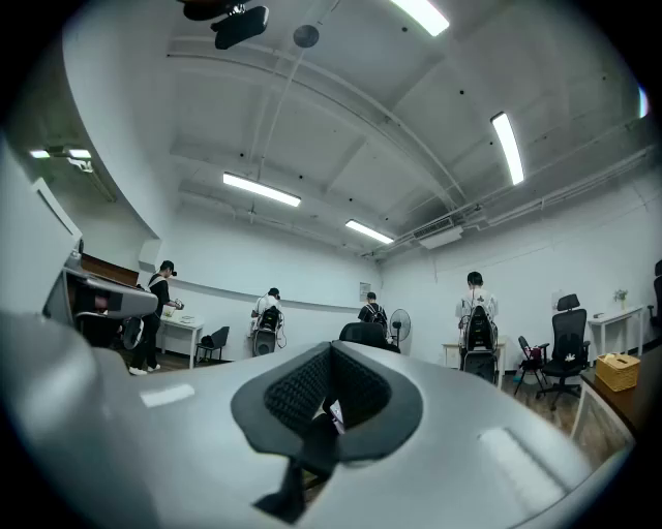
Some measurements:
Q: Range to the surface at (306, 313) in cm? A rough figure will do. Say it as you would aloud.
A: Three hundred sixty-one centimetres
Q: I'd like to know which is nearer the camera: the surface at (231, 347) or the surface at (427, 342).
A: The surface at (231, 347)
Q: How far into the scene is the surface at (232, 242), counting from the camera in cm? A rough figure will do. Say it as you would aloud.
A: Three hundred five centimetres
